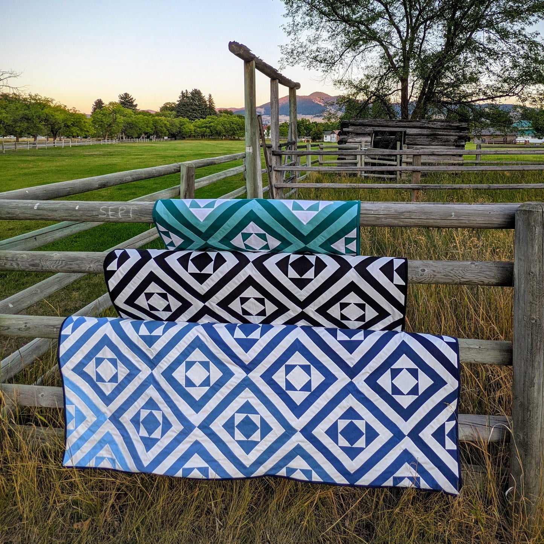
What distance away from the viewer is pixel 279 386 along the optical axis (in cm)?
188

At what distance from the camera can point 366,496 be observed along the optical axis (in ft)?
6.70

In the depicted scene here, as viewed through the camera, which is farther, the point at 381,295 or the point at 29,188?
the point at 29,188

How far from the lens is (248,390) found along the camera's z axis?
6.25ft

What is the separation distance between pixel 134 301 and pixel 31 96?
84.7m

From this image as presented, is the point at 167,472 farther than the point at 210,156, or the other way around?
the point at 210,156

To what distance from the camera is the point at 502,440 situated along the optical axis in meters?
2.04

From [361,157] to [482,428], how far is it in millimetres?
14190

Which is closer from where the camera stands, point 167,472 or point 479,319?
point 167,472

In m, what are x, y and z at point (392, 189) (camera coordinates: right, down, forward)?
(2.66, -1.82, 10.45)

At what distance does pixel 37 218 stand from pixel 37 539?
54.6 inches

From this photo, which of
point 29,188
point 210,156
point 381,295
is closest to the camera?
point 381,295

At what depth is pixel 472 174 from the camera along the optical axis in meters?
13.3

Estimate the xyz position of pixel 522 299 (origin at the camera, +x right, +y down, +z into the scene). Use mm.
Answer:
(970, 107, 1837)

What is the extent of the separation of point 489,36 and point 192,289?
72.3 feet

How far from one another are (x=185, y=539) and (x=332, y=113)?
2172cm

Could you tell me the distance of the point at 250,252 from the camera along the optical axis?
6.24 ft

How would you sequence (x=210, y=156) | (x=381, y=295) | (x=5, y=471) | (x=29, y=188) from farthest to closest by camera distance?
(x=210, y=156)
(x=29, y=188)
(x=5, y=471)
(x=381, y=295)

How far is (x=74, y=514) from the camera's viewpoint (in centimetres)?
203

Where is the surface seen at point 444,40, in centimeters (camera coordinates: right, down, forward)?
(718, -963, 1973)

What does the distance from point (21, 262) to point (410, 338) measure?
5.88 ft

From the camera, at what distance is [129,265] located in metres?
1.94

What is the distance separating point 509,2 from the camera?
18.9 m
